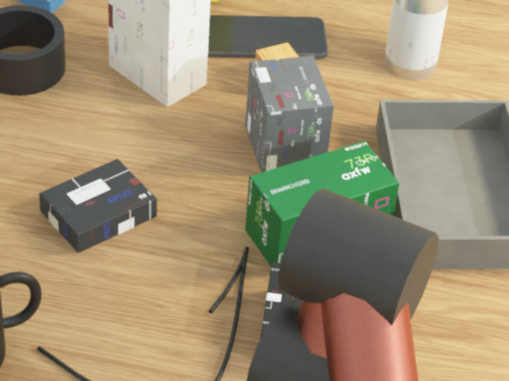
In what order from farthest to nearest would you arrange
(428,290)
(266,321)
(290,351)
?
(428,290), (266,321), (290,351)

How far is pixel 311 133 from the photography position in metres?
1.457

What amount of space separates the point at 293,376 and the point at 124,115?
0.553 metres

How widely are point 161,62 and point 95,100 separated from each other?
0.291 ft

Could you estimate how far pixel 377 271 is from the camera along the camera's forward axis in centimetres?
101.7

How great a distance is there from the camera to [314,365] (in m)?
1.053

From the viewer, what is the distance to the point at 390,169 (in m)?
1.461

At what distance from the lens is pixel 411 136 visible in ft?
5.042

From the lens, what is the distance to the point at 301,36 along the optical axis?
1.643 metres

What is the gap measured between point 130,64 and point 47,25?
10.3 centimetres

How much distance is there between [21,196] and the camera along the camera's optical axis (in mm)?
1442

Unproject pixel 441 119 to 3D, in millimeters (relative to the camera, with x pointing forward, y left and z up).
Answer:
(1538, -196, 75)

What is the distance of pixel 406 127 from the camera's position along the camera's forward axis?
154.3cm

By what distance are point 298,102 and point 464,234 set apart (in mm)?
207

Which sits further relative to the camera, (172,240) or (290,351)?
(172,240)

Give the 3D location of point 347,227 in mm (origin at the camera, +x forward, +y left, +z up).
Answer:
(1032, -65, -26)

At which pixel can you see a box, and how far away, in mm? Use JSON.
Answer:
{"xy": [287, 111], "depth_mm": 1429}

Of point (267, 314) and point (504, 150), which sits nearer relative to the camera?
point (267, 314)
